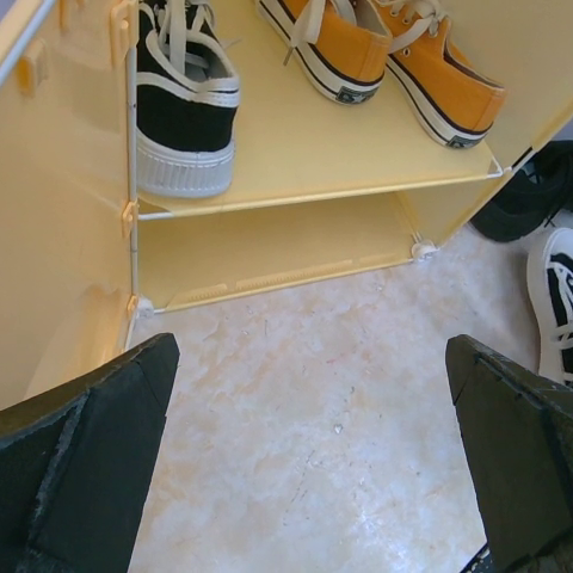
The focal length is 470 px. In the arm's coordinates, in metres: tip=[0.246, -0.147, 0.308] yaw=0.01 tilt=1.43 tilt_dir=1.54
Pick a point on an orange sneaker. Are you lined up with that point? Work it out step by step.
Orange sneaker: pixel (339, 38)
Where the gripper would land if lowered straight down: (225, 489)
Gap right in the picture: about 0.042 m
Gap up in the picture: about 0.325 m
Picture right, in the arm's axes = (cos(yaw), sin(yaw)) = (cos(0.01), sin(0.01)) = (1.000, 0.010)
Picture up, in the arm's axes = (-sin(yaw), cos(yaw)) = (-0.010, 1.000)
Move = gap right * picture right + gap up * picture up = 0.042 * (1.000, 0.010) + 0.325 * (-0.010, 1.000) = (0.039, 0.325) m
Target = tip + move = (0.246, -0.147) + (0.039, 0.325) = (0.285, 0.178) m
Length of the move = sqrt(0.039^2 + 0.325^2) = 0.327 m
Lined up (within 0.02 m)? 0.327 >= 0.02, so no
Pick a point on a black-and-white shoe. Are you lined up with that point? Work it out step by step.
Black-and-white shoe: pixel (188, 82)
Where the gripper would land if lowered straight down: (225, 489)
Gap right in the picture: about -0.065 m
Gap up in the picture: about 0.195 m
Picture right, in the arm's axes = (cos(yaw), sin(yaw)) = (cos(0.01), sin(0.01)) = (1.000, 0.010)
Picture up, in the arm's axes = (-sin(yaw), cos(yaw)) = (-0.010, 1.000)
Move = gap right * picture right + gap up * picture up = -0.065 * (1.000, 0.010) + 0.195 * (-0.010, 1.000) = (-0.067, 0.194) m
Target = tip + move = (0.246, -0.147) + (-0.067, 0.194) = (0.179, 0.047) m
Length of the move = sqrt((-0.067)^2 + 0.194^2) = 0.205 m
Lined up (within 0.02 m)? 0.205 >= 0.02, so no
